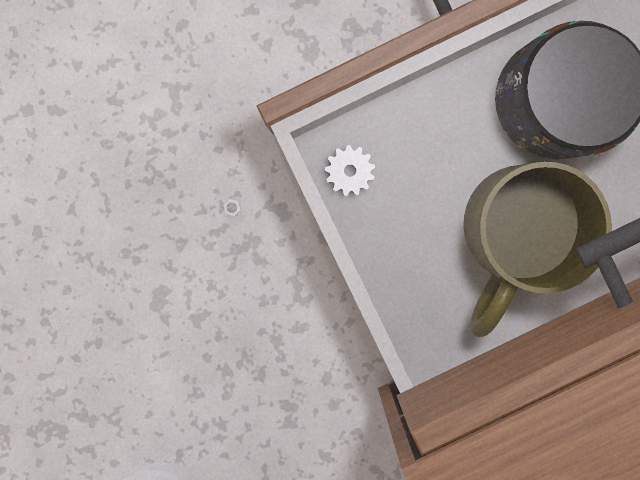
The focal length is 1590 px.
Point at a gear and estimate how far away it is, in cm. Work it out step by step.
Position in the image: (350, 160)
Edge pixels: (347, 194), (351, 148)
Span in pixels = sqrt((351 - 347)^2 + (194 - 148)^2) = 46 px
Physical span: about 2.8 cm
Distance from the camera = focal length * physical span / span in pixels = 1590 * 2.8 / 46 = 96.8 cm
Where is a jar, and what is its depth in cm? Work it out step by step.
Position in the image: (571, 91)
Edge pixels: (567, 22), (567, 157)
Span in pixels = 157 - 22 = 135 px
Physical span: about 7.5 cm
Distance from the camera = focal length * physical span / span in pixels = 1590 * 7.5 / 135 = 88.3 cm
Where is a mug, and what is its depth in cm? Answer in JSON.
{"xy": [531, 233], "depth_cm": 98.5}
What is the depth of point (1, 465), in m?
1.004
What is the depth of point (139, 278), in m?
1.000
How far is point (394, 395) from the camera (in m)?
0.995
